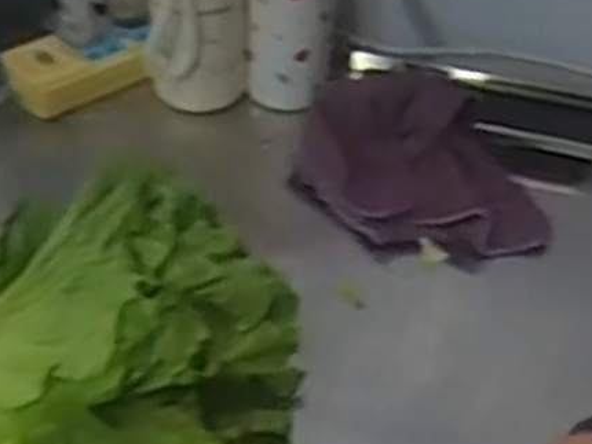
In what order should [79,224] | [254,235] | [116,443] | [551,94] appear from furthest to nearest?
[551,94] → [254,235] → [79,224] → [116,443]

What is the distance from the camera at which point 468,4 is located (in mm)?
833

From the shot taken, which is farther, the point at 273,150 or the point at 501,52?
the point at 501,52

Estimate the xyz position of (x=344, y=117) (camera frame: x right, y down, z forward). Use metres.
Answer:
(0.037, -0.079, 0.783)

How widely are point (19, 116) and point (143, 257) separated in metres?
0.356

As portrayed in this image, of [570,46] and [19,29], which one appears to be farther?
[19,29]

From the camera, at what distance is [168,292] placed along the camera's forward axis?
49.5 centimetres

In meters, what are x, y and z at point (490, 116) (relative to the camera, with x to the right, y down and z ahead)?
(0.151, -0.082, 0.802)

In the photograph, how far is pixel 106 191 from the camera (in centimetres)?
53.4

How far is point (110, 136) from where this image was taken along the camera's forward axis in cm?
81.7

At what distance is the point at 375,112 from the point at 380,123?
0.42 inches

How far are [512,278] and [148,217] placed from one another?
0.291 meters

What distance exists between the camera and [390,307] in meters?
0.683

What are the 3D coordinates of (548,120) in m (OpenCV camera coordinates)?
(0.201, -0.081, 0.825)

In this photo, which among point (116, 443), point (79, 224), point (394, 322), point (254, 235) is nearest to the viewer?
point (116, 443)

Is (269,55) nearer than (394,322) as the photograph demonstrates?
No

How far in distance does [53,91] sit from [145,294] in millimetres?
384

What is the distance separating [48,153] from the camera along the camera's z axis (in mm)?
830

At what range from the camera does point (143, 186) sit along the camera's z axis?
0.548 metres

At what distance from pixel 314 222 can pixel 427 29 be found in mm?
243

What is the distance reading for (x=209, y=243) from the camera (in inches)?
20.25

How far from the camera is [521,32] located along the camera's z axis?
82.7 cm

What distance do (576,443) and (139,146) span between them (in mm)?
541
